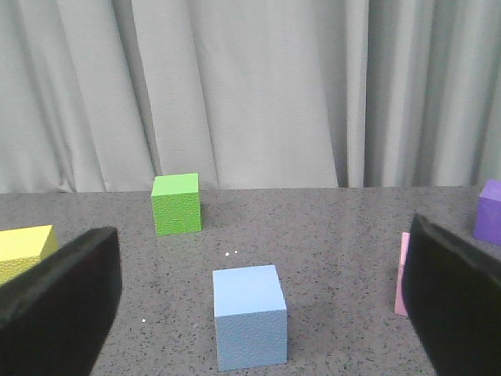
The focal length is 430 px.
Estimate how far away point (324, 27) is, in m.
0.627
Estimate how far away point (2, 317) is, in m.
0.062
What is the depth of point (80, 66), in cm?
61.9
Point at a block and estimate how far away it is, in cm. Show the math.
Location: (251, 307)
Edge pixels: (214, 320), (286, 315)
Apparent size = √((286 - 214)² + (320 - 315)²) = 72 px
Physical size ≈ 5.9 cm
Depth = focal length · physical size / apparent size = 430 · 5.9 / 72 = 35.2 cm
